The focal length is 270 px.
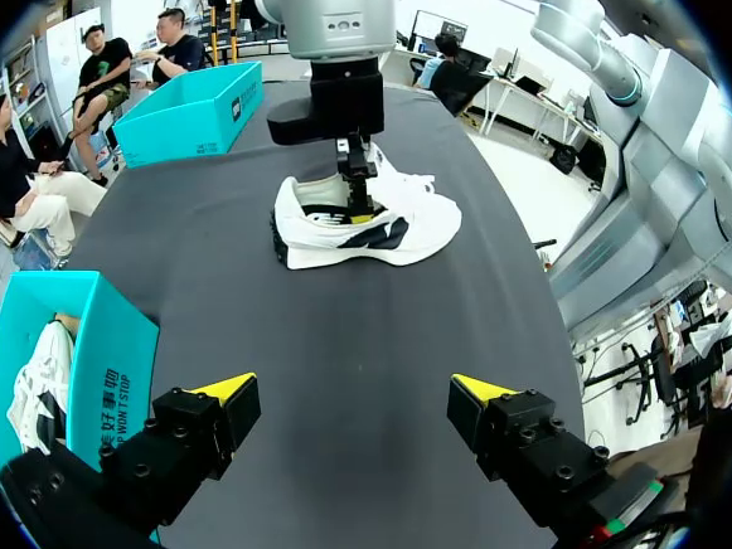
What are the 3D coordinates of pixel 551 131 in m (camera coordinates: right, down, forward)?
(3.050, -2.336, 3.095)

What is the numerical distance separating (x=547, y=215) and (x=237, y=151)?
2371 millimetres

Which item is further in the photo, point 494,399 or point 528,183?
point 528,183

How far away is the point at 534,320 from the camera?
1.250ft

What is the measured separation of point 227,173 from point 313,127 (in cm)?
32.8

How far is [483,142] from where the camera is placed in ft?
8.026

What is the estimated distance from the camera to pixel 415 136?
635mm

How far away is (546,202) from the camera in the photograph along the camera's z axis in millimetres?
2046

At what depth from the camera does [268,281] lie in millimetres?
343

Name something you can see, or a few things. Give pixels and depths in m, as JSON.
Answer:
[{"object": "shoe", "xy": [371, 222], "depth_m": 0.326}]

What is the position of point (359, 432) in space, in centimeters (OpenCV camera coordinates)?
(-0.6, 17.6, 26.0)

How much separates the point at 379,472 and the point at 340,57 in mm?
404

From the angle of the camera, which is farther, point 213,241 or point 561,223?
point 561,223

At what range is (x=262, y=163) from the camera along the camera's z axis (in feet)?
1.572

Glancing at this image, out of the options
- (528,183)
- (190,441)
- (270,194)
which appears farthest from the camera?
(528,183)

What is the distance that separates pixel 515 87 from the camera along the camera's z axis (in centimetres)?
210.0

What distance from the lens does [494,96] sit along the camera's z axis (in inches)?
103.41

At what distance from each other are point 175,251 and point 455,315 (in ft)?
1.431
